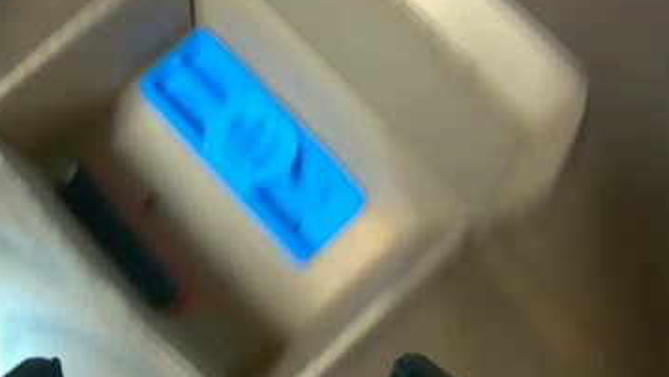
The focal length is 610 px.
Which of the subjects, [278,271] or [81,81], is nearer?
[81,81]

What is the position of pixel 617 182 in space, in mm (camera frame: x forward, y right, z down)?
(413, 172, -4)

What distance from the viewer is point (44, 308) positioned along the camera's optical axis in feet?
1.099

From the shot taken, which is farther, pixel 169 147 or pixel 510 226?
pixel 510 226

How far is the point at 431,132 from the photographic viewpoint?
0.311 metres

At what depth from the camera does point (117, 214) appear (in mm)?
316

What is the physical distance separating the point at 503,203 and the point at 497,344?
0.438 ft

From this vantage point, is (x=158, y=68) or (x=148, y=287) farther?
(x=158, y=68)

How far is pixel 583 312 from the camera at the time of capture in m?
0.395

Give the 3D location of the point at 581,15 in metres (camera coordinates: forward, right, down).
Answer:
(0.427, 0.158, -0.113)

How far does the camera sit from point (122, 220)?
317 millimetres

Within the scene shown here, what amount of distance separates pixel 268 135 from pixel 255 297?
0.312ft

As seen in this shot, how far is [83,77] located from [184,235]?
109 millimetres

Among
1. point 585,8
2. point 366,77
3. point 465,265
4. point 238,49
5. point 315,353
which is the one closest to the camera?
point 315,353

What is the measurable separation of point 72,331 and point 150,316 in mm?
82

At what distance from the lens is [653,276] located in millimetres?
407

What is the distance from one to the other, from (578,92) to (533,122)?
0.094 feet

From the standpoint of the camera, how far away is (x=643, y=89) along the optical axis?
426mm

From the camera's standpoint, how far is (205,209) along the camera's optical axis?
0.359 metres

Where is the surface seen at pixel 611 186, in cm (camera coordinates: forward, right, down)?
(41.2, 16.8, -0.1)

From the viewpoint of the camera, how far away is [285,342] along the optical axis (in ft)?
1.175

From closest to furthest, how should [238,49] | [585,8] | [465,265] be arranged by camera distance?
[238,49] < [465,265] < [585,8]

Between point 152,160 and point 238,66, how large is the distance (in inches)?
3.03
